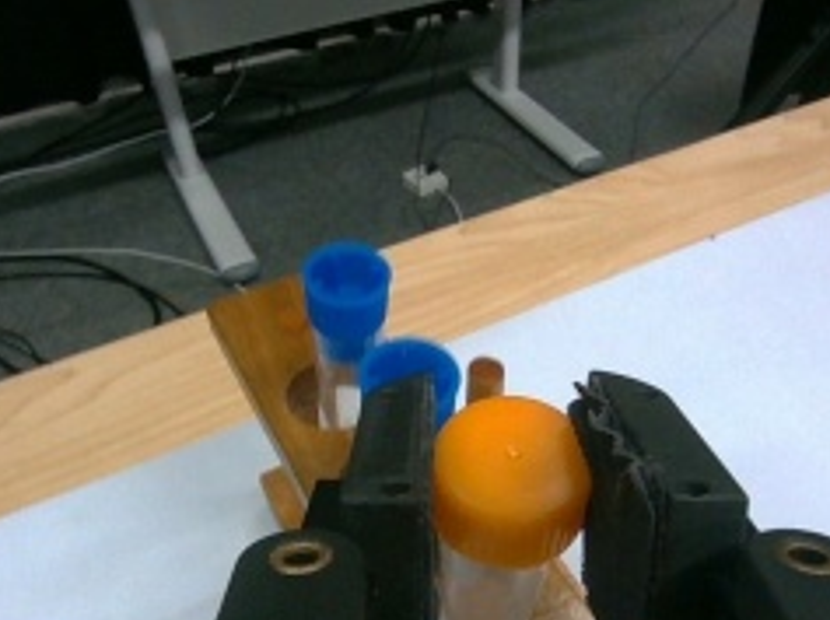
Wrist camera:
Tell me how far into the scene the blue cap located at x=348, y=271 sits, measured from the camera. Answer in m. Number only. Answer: 0.140
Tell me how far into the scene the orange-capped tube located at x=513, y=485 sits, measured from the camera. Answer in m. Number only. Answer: 0.086
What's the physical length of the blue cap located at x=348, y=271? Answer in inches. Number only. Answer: 0.8
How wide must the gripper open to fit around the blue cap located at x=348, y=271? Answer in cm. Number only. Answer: 1.4
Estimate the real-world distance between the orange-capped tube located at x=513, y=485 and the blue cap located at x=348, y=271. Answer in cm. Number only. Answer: 6.8
